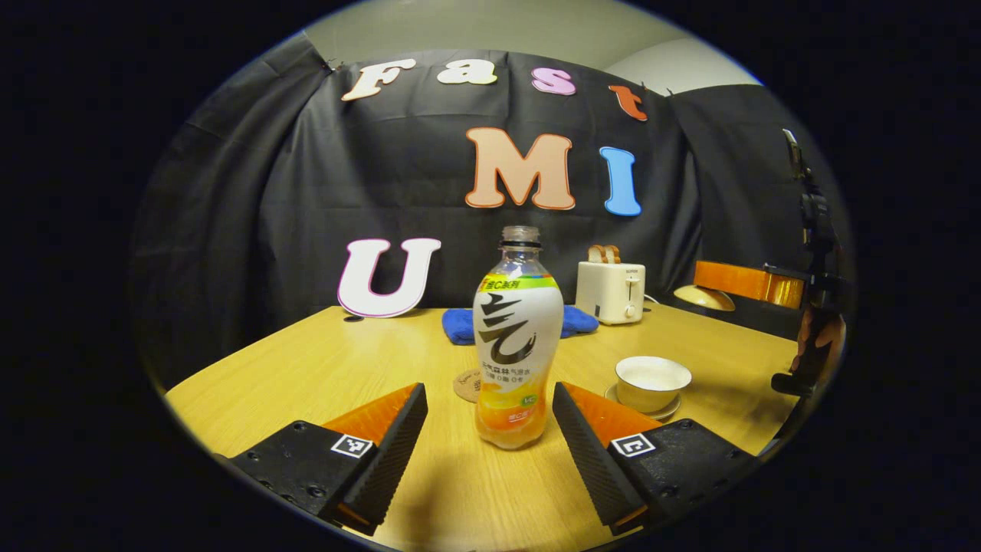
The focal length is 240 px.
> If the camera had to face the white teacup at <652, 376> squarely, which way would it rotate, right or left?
right
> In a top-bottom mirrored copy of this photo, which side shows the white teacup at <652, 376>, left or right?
right
